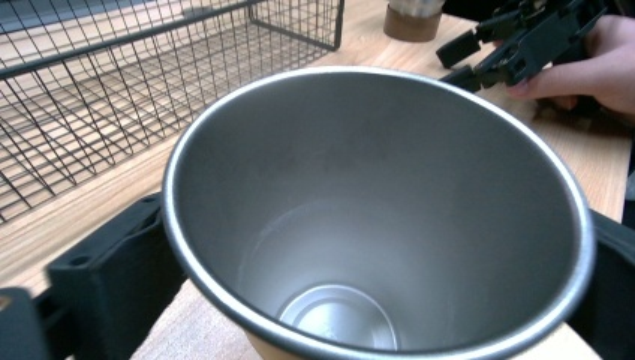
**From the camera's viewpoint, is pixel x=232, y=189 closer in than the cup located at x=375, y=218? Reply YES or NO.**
YES.

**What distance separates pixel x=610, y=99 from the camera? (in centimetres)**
24.0 cm.

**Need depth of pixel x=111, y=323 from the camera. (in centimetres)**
6.0 cm.

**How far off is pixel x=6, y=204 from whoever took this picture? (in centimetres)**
19.7 cm.

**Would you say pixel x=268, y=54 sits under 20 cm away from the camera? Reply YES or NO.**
NO.

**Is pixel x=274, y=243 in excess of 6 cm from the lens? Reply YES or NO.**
YES.

